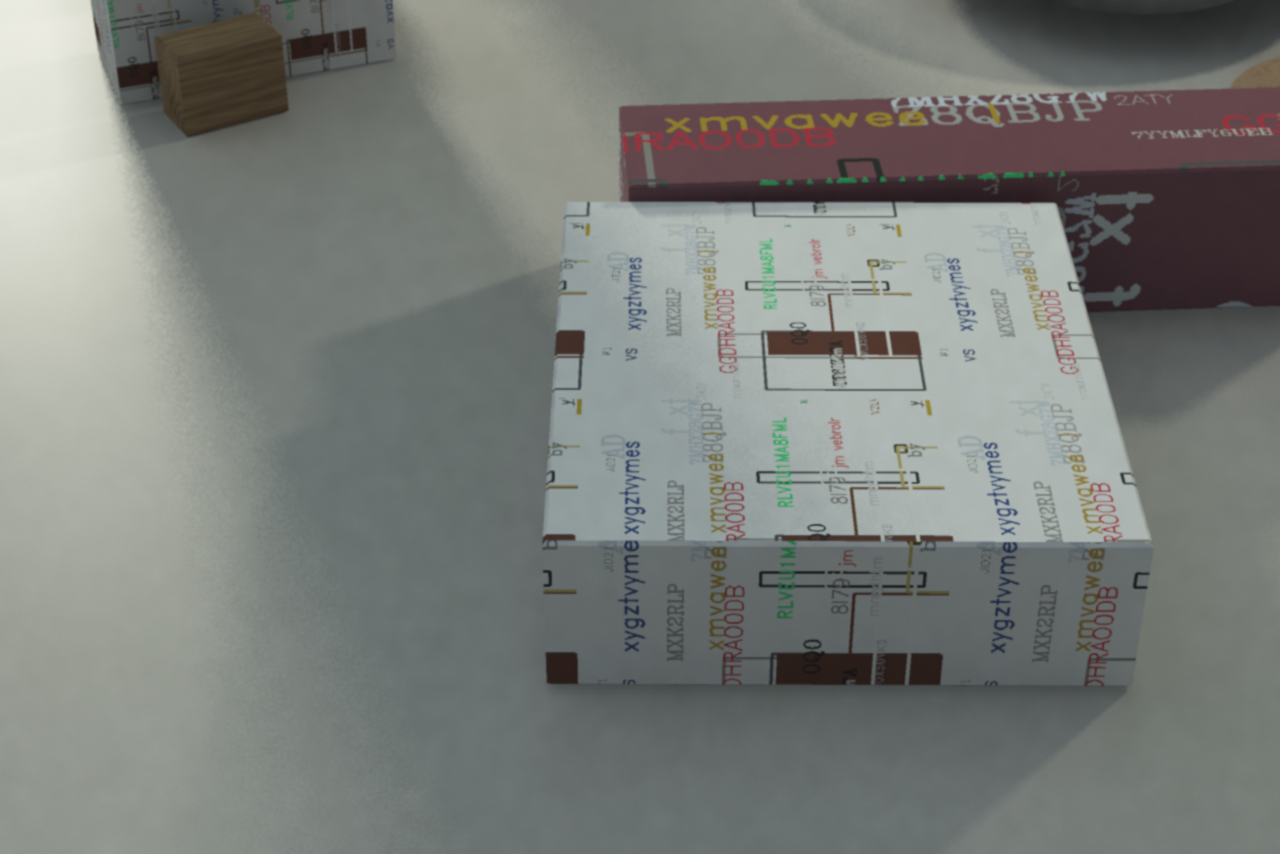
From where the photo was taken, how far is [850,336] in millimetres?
543

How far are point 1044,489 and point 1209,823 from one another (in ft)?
0.25

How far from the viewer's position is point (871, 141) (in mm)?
613

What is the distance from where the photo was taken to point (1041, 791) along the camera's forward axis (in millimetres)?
475

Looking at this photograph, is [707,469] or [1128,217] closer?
[707,469]

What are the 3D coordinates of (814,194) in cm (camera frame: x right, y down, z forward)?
(4.5, -6.0, 59.8)

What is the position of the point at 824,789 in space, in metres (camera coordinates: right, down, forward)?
(0.038, 0.074, 0.476)

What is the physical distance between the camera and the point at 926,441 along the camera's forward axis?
0.51m

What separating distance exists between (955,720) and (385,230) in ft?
0.81

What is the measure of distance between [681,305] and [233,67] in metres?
0.21

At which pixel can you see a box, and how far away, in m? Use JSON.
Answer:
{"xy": [834, 451], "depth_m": 0.505}

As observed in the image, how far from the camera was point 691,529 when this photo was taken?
0.48 meters

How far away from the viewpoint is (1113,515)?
487 mm

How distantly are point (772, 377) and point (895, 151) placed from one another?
10.7 cm

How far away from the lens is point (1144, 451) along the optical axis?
1.879 ft

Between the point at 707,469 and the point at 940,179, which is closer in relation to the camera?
the point at 707,469

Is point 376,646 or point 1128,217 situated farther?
point 1128,217

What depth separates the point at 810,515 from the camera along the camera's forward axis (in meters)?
0.49
